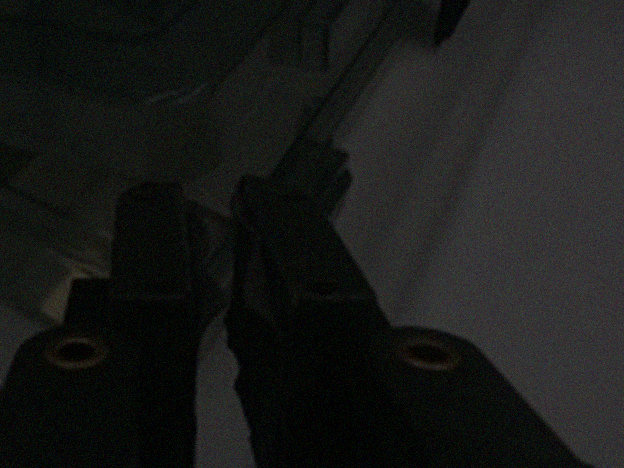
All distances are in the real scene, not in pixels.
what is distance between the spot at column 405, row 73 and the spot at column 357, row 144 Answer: Roughly 3.7 centimeters.
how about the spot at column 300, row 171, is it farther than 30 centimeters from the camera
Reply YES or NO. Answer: NO.
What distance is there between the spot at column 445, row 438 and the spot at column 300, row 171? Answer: Roughly 7.6 centimeters.
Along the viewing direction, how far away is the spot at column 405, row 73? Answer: Roughly 22.8 centimeters.
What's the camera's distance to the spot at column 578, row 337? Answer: Roughly 17.3 centimeters.
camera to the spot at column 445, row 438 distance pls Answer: Roughly 6.5 centimeters.
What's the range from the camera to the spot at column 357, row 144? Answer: Roughly 20.3 centimeters.
